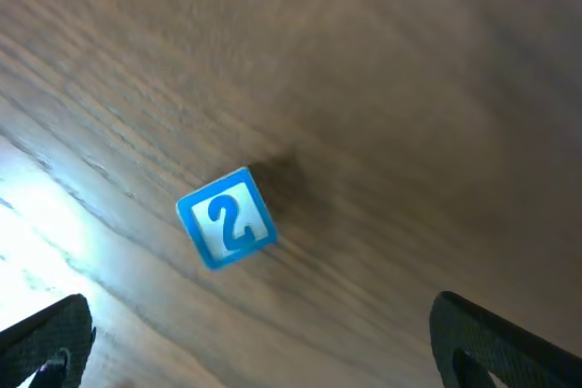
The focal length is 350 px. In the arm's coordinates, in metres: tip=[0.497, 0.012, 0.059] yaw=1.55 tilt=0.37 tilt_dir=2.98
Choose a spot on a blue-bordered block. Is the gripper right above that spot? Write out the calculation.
Blue-bordered block: at (222, 211)
Spot straight below the gripper: (247, 258)
Offset right in the picture ≈ -0.010 m
Offset up in the picture ≈ 0.026 m
Picture right, in the arm's axes = (cos(yaw), sin(yaw)) = (cos(1.55), sin(1.55)) = (0.021, 1.000)
Picture up, in the arm's axes = (-sin(yaw), cos(yaw)) = (-1.000, 0.021)
Move = offset right × picture right + offset up × picture up = -0.010 × (0.021, 1.000) + 0.026 × (-1.000, 0.021) = (-0.026, -0.009) m
Goal = tip + move = (0.497, 0.012) + (-0.026, -0.009) = (0.471, 0.003) m
Length of the move = √((-0.026)² + (-0.009)²) = 0.028 m
Lined up (within 0.02 m)? 0.028 ≥ 0.02, so no
